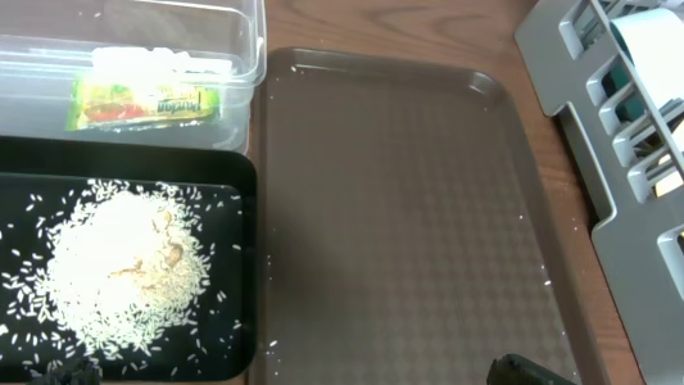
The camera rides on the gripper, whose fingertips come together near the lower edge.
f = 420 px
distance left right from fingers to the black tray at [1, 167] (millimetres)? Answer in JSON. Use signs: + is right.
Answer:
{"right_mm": -247}
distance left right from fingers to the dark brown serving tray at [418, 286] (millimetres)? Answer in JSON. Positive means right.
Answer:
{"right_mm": 113}
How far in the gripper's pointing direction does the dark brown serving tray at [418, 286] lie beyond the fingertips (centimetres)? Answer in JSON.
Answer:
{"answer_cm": 24.0}
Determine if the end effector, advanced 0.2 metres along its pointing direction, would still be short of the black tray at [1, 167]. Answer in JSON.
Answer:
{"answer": true}
